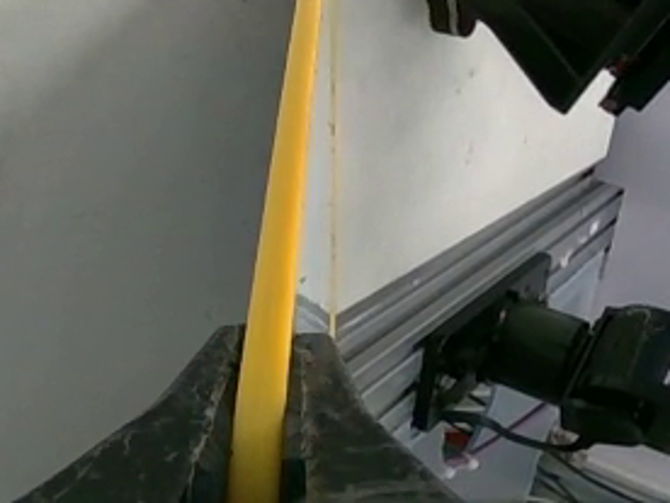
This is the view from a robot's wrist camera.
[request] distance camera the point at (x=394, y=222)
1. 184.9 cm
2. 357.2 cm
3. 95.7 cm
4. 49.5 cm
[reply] 4. 49.5 cm
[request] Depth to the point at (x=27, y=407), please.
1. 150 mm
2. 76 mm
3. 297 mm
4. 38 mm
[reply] 3. 297 mm
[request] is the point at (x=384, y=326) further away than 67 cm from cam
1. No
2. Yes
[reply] 1. No
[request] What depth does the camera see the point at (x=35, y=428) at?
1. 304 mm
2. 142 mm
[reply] 1. 304 mm
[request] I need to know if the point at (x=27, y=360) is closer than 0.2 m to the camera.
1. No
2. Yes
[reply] 1. No
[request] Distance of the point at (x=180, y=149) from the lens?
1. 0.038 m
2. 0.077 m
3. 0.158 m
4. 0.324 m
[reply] 4. 0.324 m
